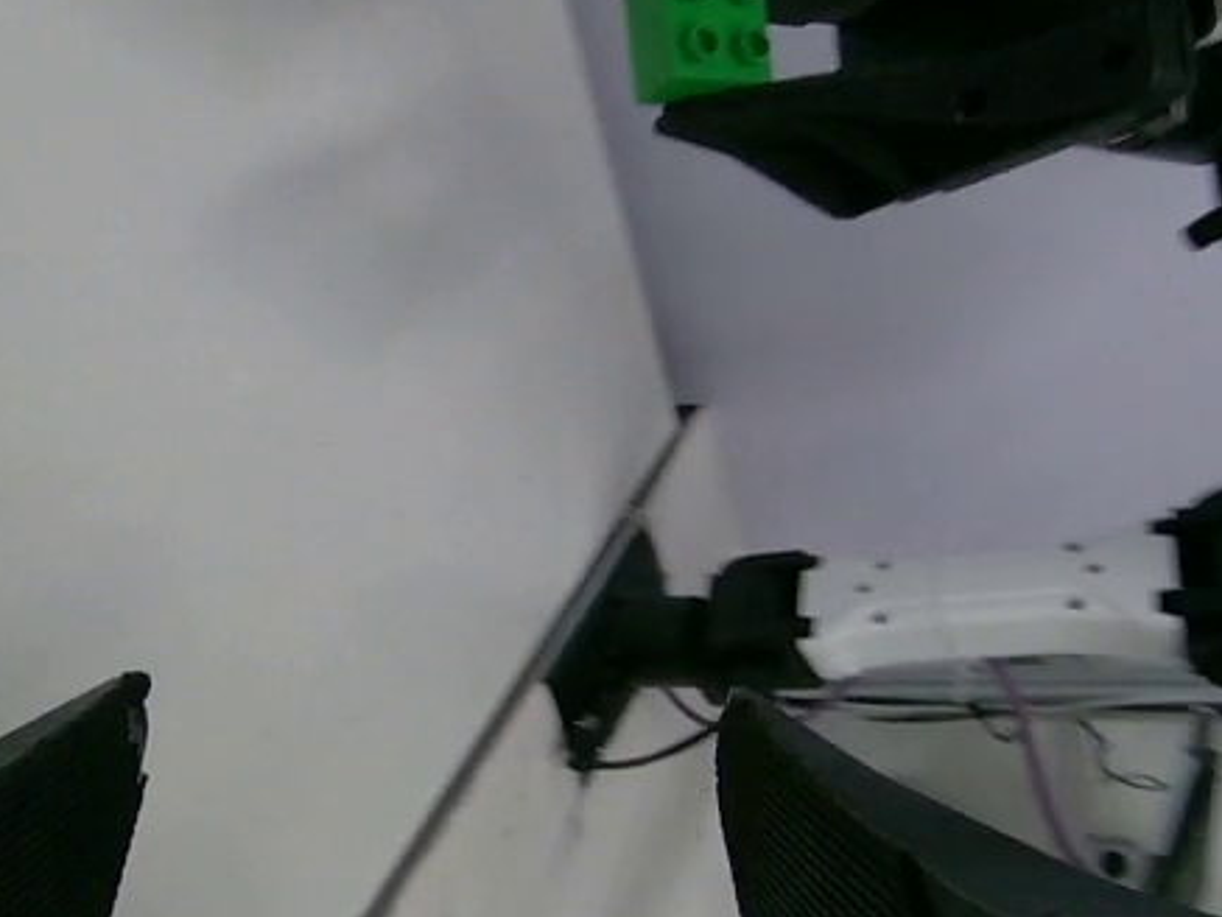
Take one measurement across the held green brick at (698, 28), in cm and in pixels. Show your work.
Actual size ≈ 4.0 cm
Edges: (628, 33), (770, 23)
Size in pixels = sqrt((770 - 628)^2 + (33 - 23)^2) = 142 px
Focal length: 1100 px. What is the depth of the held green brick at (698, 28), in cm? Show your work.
Distance = focal length * actual size / size in pixels = 1100 * 4.0 / 142 = 31.0 cm
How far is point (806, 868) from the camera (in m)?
0.109
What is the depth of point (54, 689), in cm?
37.2
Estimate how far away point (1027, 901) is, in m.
0.078
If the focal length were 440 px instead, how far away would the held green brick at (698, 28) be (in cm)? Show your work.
Distance = focal length * actual size / size in pixels = 440 * 4.0 / 142 = 12.4 cm
